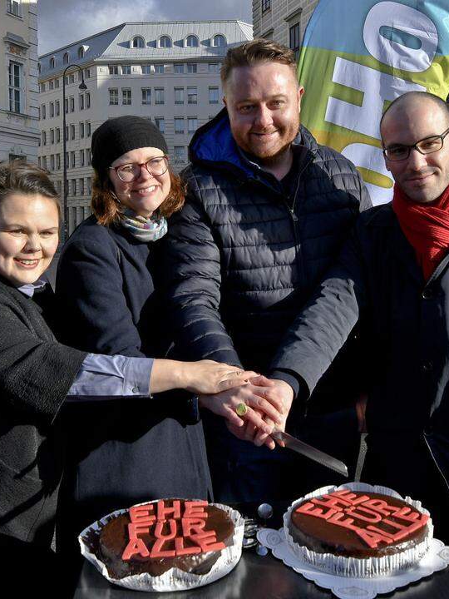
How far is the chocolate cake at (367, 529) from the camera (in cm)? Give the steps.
Endpoints: (282, 528), (433, 528)
Physical size ~ 39.4 cm
Size in the image = 433 - 282 = 151 px
Focal length ~ 730 px
Depth = focal length * physical size / size in the image = 730 * 39.4 / 151 = 190.5 cm
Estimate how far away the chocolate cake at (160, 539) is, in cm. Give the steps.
Endpoints: (85, 541), (234, 533)
Physical size ~ 38.1 cm
Size in the image = sqrt((234 - 85)**2 + (541 - 533)**2) = 149 px
Depth = focal length * physical size / size in the image = 730 * 38.1 / 149 = 186.7 cm
